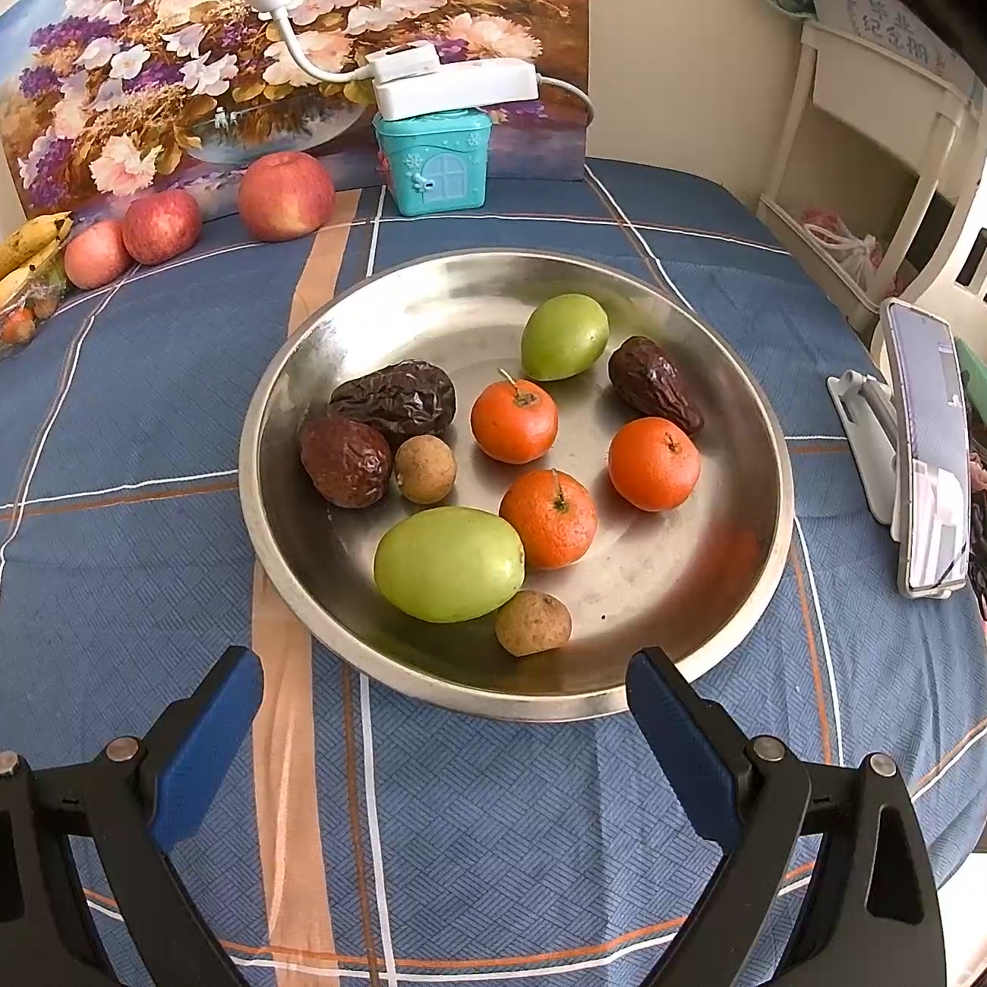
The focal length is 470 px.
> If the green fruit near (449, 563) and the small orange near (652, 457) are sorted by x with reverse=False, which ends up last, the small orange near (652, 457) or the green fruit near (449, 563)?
the small orange
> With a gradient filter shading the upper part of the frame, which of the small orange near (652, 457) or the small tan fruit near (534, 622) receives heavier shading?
the small orange
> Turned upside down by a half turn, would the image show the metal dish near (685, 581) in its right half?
no
